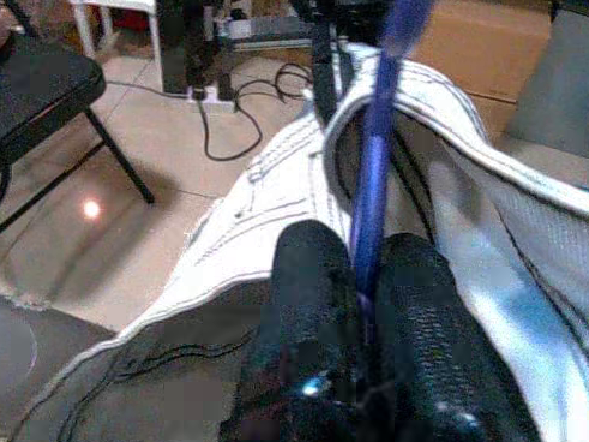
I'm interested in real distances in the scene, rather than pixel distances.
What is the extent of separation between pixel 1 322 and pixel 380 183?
12.46 inches

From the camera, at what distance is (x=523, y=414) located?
0.195 ft

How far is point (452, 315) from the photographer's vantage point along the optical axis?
67 millimetres

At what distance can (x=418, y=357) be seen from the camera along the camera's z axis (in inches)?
2.41

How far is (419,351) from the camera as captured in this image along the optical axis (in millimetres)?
62

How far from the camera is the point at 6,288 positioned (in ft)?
3.187

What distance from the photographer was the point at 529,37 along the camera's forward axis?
1.049 meters

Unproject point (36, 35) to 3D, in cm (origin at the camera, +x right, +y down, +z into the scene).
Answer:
(-48.2, -34.8, 91.4)

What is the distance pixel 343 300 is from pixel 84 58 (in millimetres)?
963

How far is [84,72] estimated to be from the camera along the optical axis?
874 mm

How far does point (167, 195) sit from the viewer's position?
1.129 m

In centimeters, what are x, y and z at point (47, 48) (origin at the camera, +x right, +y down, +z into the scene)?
(-45.3, -31.7, 89.7)

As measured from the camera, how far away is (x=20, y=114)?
0.803m

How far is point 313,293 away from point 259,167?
0.134 metres

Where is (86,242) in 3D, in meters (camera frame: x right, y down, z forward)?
(-0.435, 0.043, 1.039)

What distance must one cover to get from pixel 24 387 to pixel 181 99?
1129 millimetres
